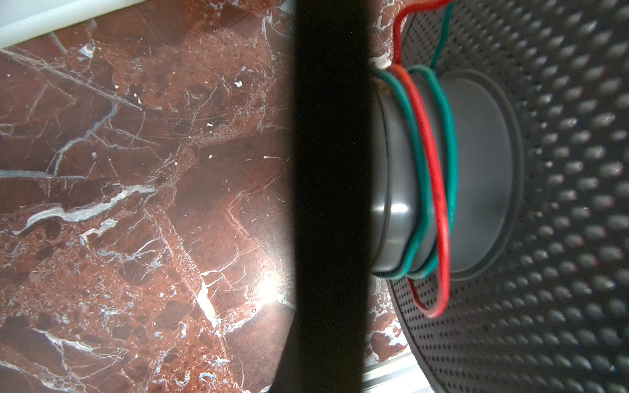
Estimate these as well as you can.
depth margin the spot at pixel <348, 35> over the spot at pixel <283, 364>: 5.0 in.
the spot at pixel <296, 240> depth: 8.4 in.
the spot at pixel <127, 127> depth: 7.5 in.
range the spot at pixel <283, 364> to the spot at pixel <296, 240>: 5.8 in.
distance camera to the spot at pixel <231, 208>: 8.1 in.
